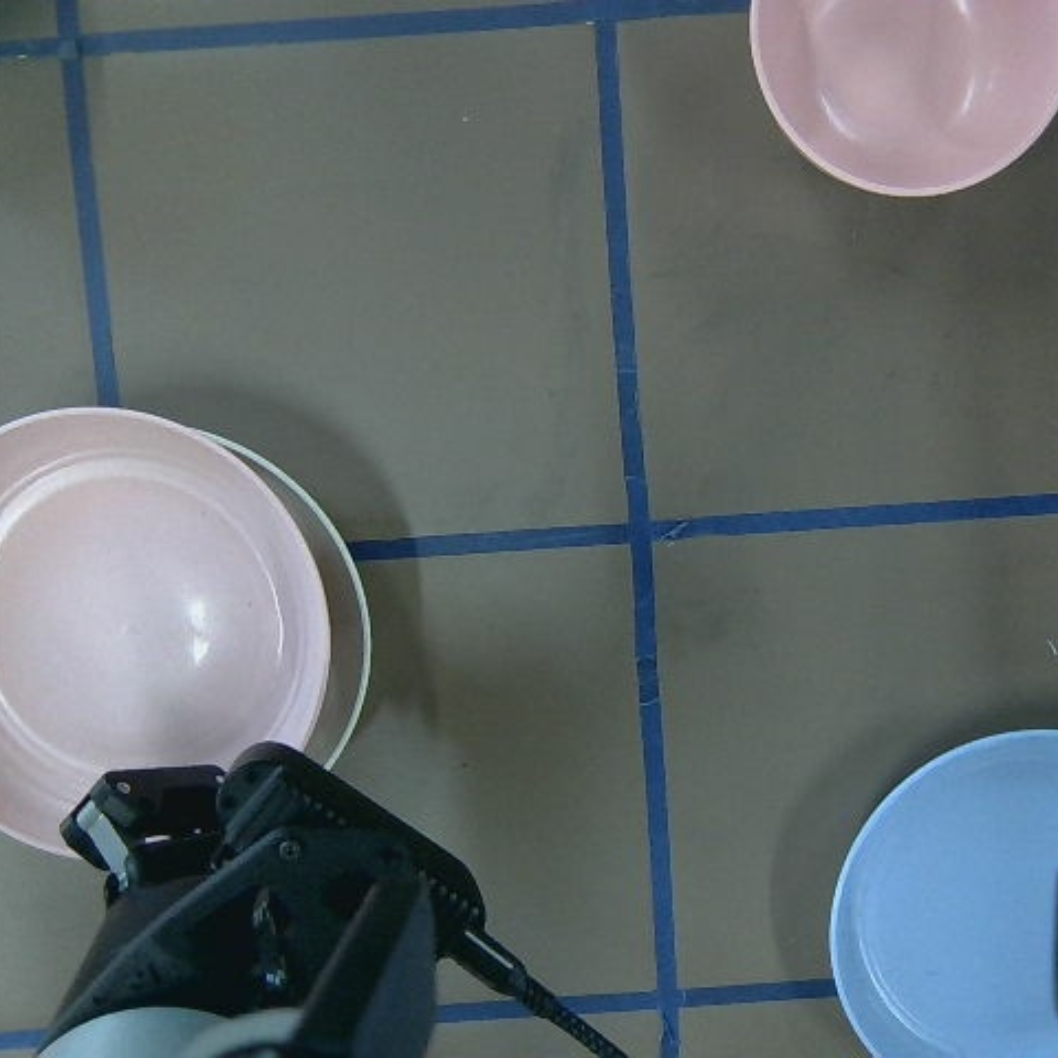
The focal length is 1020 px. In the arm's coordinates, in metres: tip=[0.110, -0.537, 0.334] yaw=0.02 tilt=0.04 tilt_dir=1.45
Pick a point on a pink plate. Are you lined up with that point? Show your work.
Pink plate: pixel (909, 98)
Spot straight below the gripper: (685, 610)
Offset right in the picture ~ 0.107 m
Offset up in the picture ~ 0.237 m
Picture right, in the arm's axes = (cos(yaw), sin(yaw)) = (cos(0.02), sin(0.02)) = (1.000, 0.020)
Picture up, in the arm's axes = (-sin(yaw), cos(yaw)) = (-0.020, 1.000)
Move = offset right * picture right + offset up * picture up = 0.107 * (1.000, 0.020) + 0.237 * (-0.020, 1.000) = (0.102, 0.239) m
Target = tip + move = (0.110, -0.537) + (0.102, 0.239) = (0.212, -0.298) m
Distance to move = sqrt(0.102**2 + 0.239**2) = 0.260 m
Lined up (within 0.02 m)? 0.260 >= 0.02, so no
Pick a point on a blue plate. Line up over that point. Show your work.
Blue plate: pixel (944, 902)
Spot straight below the gripper: (685, 610)
Offset right in the picture ~ 0.127 m
Offset up in the picture ~ -0.152 m
Picture right, in the arm's axes = (cos(yaw), sin(yaw)) = (cos(0.02), sin(0.02)) = (1.000, 0.020)
Picture up, in the arm's axes = (-sin(yaw), cos(yaw)) = (-0.020, 1.000)
Move = offset right * picture right + offset up * picture up = 0.127 * (1.000, 0.020) + (-0.152) * (-0.020, 1.000) = (0.130, -0.149) m
Target = tip + move = (0.110, -0.537) + (0.130, -0.149) = (0.240, -0.686) m
Distance to move = sqrt(0.130**2 + (-0.149)**2) = 0.198 m
Lined up before the move (within 0.02 m)? 0.198 >= 0.02, so no
